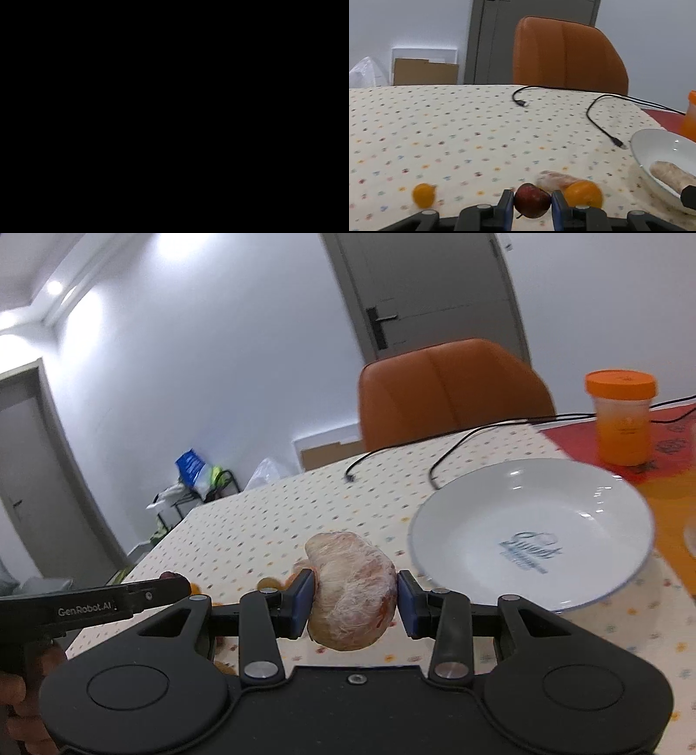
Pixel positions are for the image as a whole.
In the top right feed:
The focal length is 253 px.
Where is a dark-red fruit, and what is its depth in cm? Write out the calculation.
Location: (532, 201)
Endpoints: (523, 215), (539, 188)
Apparent size = √((539 − 523)² + (215 − 188)²) = 31 px
Actual size ≈ 1.9 cm
Distance from the camera = focal length × actual size / apparent size = 253 × 1.9 / 31 = 15.5 cm
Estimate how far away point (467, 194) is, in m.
0.262
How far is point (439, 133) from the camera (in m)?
0.348
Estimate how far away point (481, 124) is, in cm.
38.9
